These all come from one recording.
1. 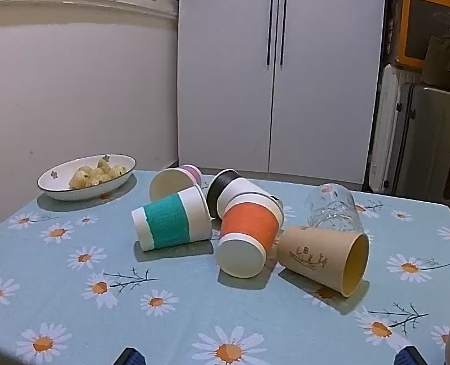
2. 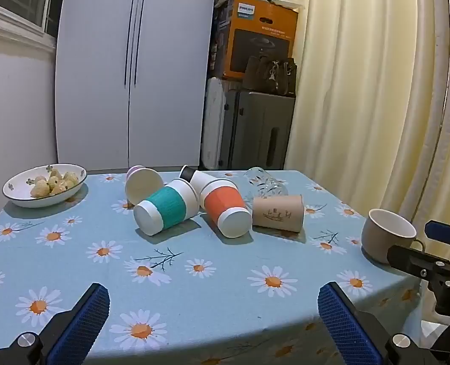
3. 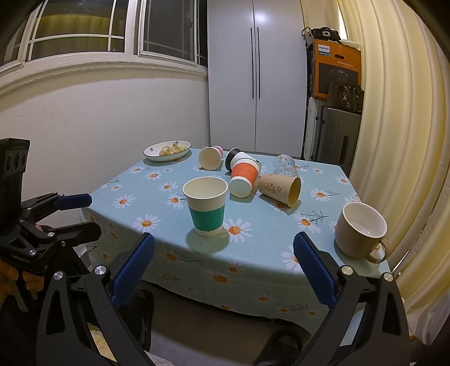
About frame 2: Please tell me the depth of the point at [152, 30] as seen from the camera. around 1.437 metres
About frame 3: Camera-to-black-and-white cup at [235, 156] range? around 0.494 metres
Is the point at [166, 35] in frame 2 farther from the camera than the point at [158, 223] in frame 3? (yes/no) yes
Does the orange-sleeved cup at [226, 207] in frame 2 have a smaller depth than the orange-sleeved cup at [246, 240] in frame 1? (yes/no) no
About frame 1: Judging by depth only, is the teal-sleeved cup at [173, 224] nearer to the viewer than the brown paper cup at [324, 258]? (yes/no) no
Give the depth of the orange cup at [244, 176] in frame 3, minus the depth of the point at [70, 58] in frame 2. -0.917 metres
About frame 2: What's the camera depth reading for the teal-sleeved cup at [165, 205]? around 0.398 metres
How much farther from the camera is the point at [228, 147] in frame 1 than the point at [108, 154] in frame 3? 1.106 metres
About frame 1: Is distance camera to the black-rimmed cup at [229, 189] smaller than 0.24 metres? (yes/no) no
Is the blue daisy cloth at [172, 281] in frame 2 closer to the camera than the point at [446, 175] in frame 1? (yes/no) yes
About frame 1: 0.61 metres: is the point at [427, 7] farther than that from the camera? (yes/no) yes
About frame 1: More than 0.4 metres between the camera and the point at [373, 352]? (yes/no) no
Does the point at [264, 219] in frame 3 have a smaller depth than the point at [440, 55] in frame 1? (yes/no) yes
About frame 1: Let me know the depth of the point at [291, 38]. around 1.575 metres
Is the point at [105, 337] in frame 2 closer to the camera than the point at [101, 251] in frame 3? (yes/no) yes
